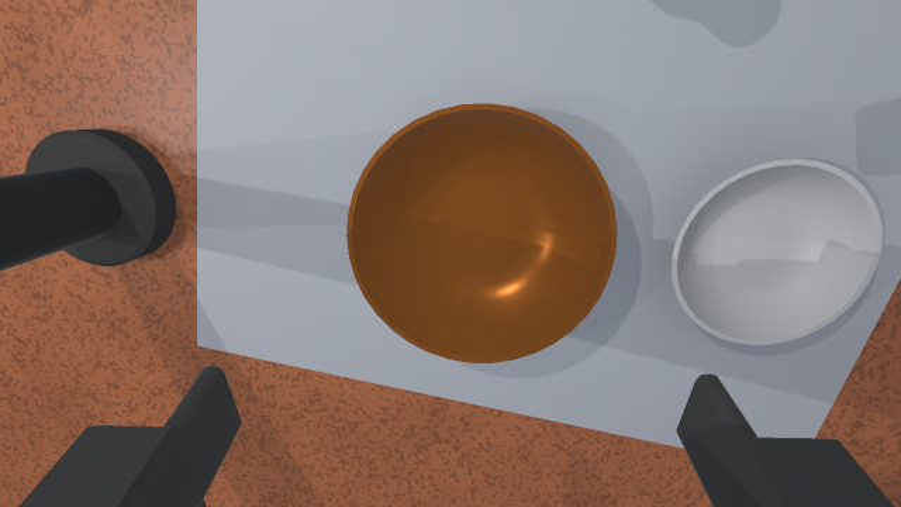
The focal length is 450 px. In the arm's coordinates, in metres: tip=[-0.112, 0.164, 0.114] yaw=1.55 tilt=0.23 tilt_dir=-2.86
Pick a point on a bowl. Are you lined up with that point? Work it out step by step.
Bowl: at (482, 233)
Where the gripper would land: (480, 214)
Error right in the picture ≈ 0.002 m
Error up in the picture ≈ -0.012 m
Picture right, in the arm's axes = (cos(yaw), sin(yaw)) = (cos(1.55), sin(1.55)) = (0.021, 1.000)
Picture up, in the arm's axes = (-sin(yaw), cos(yaw)) = (-1.000, 0.021)
Move = error right × picture right + error up × picture up = 0.002 × (0.021, 1.000) + (-0.012) × (-1.000, 0.021) = (0.012, 0.002) m
New position = tip + move = (-0.112, 0.164) + (0.012, 0.002) = (-0.100, 0.166) m
Length of the move = √(0.012² + 0.002²) = 0.012 m
Lined up (within 0.02 m)? 0.012 < 0.02, so yes
